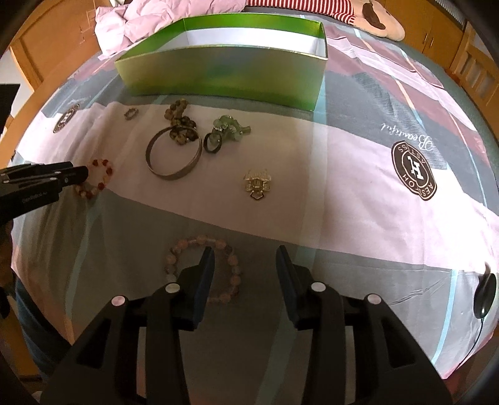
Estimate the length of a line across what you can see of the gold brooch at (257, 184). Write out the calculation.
True size ~ 2.1 cm
Edges: (257, 173), (258, 199)
Size in the image = sqrt((258 - 257)**2 + (199 - 173)**2) = 26 px
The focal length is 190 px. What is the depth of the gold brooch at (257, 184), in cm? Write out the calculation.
Distance = focal length * true size / size in the image = 190 * 2.1 / 26 = 15.3 cm
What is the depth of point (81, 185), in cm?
16.7
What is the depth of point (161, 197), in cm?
15.8
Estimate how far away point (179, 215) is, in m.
0.15
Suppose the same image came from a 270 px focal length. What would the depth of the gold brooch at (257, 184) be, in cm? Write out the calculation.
Distance = focal length * true size / size in the image = 270 * 2.1 / 26 = 21.8 cm
